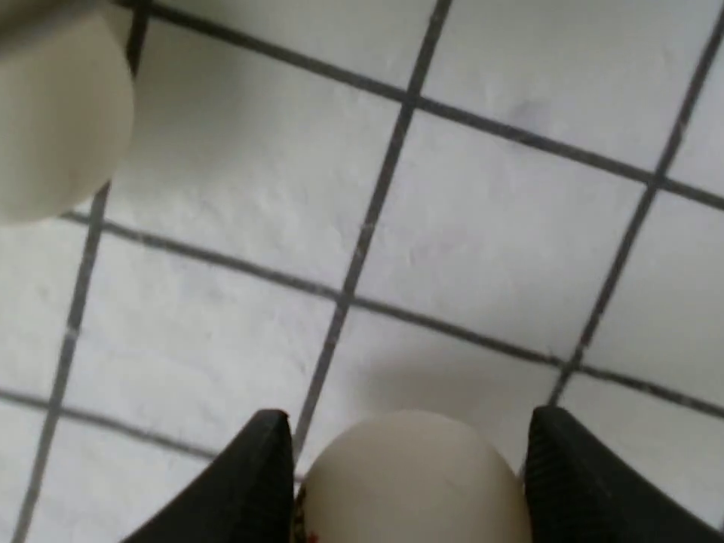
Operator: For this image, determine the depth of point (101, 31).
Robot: 10.1 cm
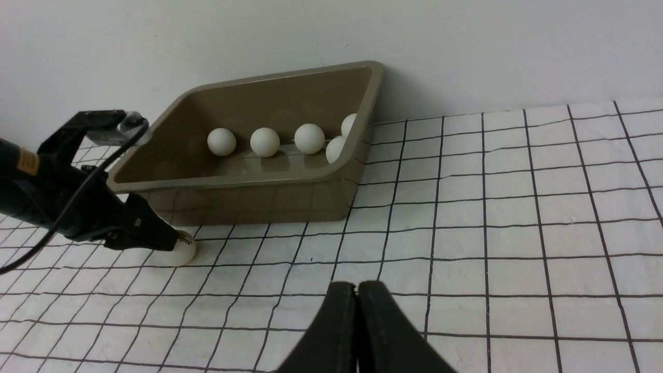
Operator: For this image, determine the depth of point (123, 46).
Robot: 67.5 cm
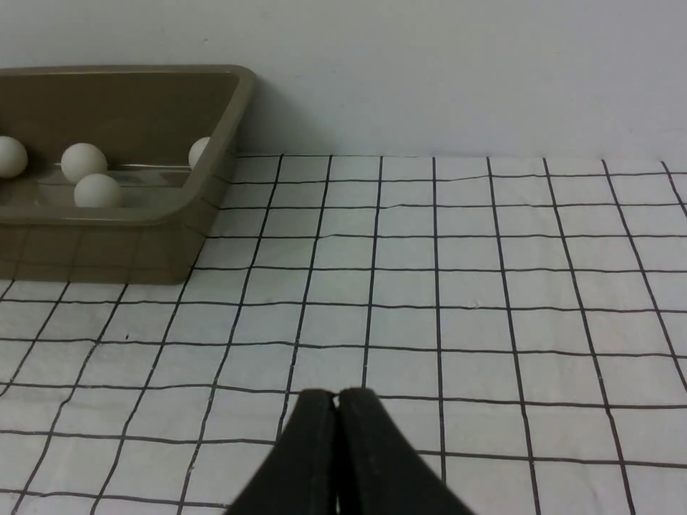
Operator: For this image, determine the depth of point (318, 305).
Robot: 47.0 cm
